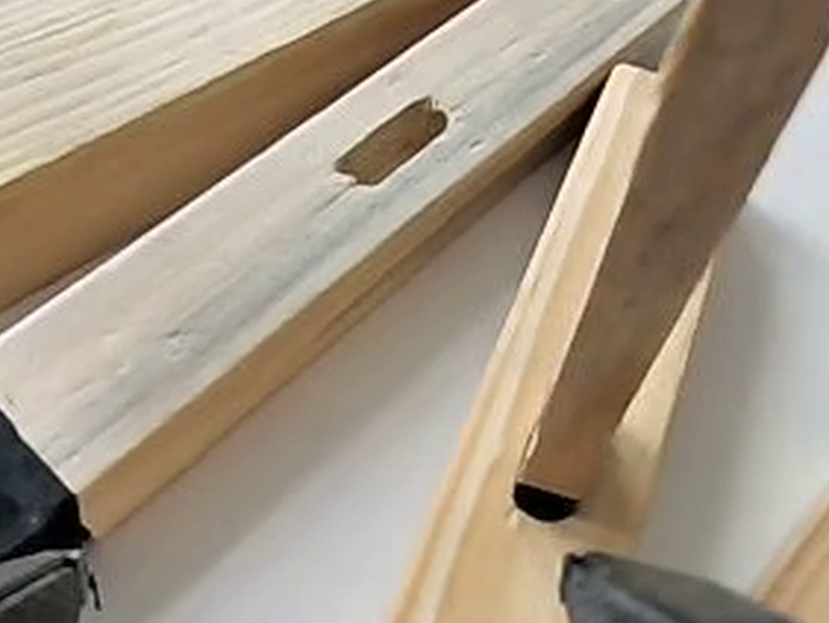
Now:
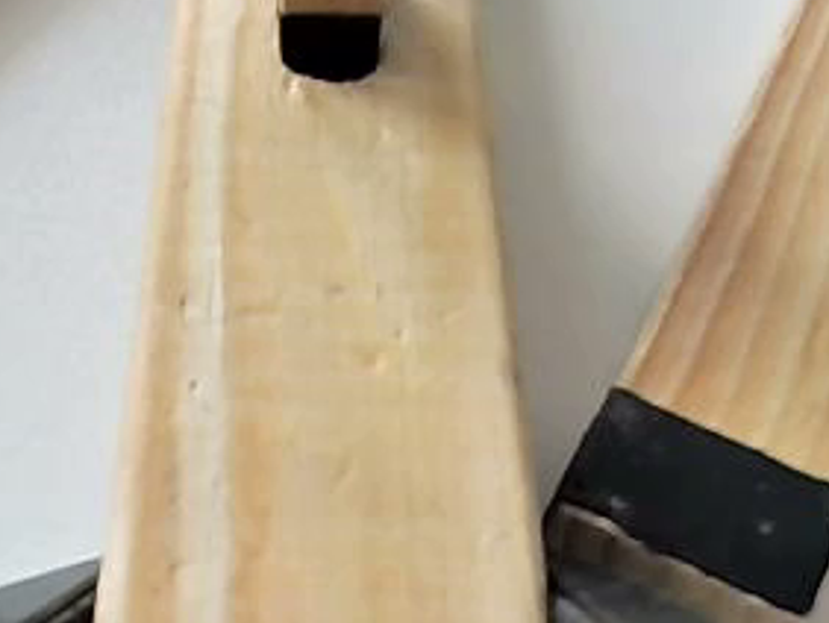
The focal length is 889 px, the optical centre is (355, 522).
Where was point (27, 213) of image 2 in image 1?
[318, 509]
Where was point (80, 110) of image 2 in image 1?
[363, 438]
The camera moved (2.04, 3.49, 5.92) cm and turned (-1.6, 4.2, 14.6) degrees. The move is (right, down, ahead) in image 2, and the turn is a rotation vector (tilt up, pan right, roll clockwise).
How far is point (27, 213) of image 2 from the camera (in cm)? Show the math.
Same point in image 1: (318, 509)
Lens distortion: small
With the camera's turn undone = (318, 509) rotated by (1.6, -4.2, -14.6) degrees = (248, 502)
Disparity in y = 502 - 213 = 289 px
Pixels from centre = 502 - 522 = -20 px
Depth = (focal length * move down - pixels from centre * move ahead) / disparity = (889 * 3.49 - (-20) * 5.92) / 289 = (3102.61 - (-118.4)) / 289 = 3221.01 / 289 = 11.1 cm
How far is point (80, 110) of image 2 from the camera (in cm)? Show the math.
Same point in image 1: (363, 438)
Lens distortion: small
With the camera's turn undone = (363, 438) rotated by (1.6, -4.2, -14.6) degrees = (274, 422)
Disparity in y = 422 - 110 = 312 px
Pixels from centre = 422 - 522 = -100 px
Depth = (focal length * move down - pixels from centre * move ahead) / disparity = (889 * 3.49 - (-100) * 5.92) / 312 = (3102.61 - (-592)) / 312 = 3694.61 / 312 = 11.8 cm
